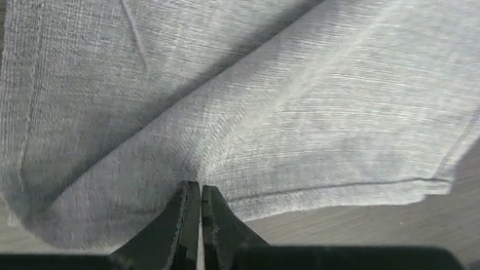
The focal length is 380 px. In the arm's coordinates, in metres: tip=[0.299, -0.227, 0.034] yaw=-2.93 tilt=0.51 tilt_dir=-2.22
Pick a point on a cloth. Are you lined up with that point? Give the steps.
Cloth: pixel (296, 58)
Spot straight below the gripper: (184, 169)
Gap right in the image ~ 0.042 m
Gap up in the image ~ 0.045 m
Image right, in the arm's axes = (cos(yaw), sin(yaw)) = (cos(-2.93), sin(-2.93)) = (-0.978, -0.210)
Image up, in the arm's axes = (-sin(yaw), cos(yaw)) = (0.210, -0.978)
Move = gap right * image right + gap up * image up = 0.042 * (-0.978, -0.210) + 0.045 * (0.210, -0.978) = (-0.032, -0.053) m
Goal = tip + move = (0.299, -0.227) + (-0.032, -0.053) = (0.267, -0.280) m
Distance to move = sqrt((-0.032)**2 + (-0.053)**2) = 0.062 m
Lined up (within 0.02 m)? 0.062 >= 0.02, so no
